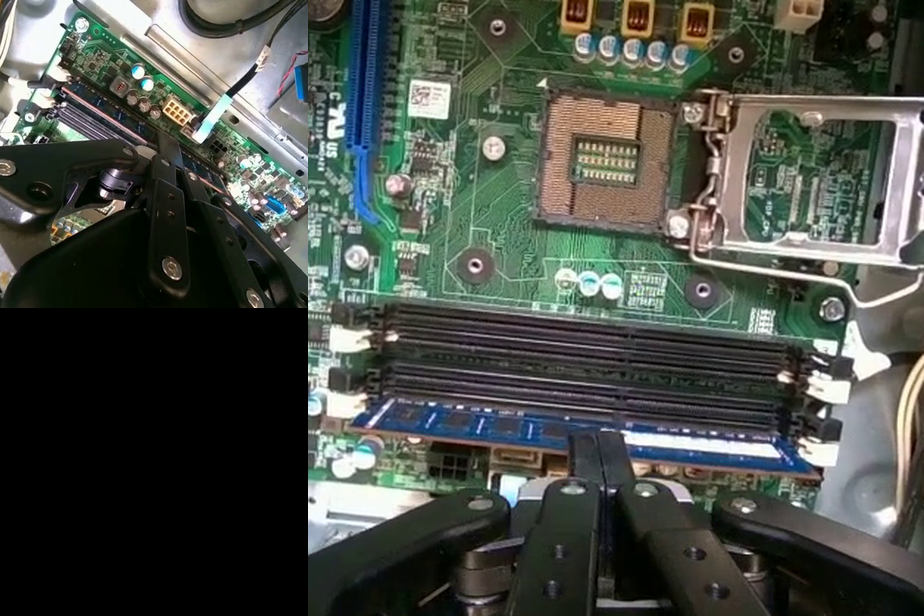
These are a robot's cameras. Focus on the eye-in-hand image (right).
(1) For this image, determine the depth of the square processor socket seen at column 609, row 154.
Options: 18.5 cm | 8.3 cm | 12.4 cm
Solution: 18.5 cm
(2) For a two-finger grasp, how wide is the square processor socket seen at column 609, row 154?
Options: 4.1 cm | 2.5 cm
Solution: 4.1 cm
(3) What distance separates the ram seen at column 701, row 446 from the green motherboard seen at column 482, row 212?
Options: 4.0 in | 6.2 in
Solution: 4.0 in
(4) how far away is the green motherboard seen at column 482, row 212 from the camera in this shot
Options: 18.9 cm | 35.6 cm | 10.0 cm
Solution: 18.9 cm
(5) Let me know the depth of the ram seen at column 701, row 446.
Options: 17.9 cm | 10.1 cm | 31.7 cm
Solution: 17.9 cm
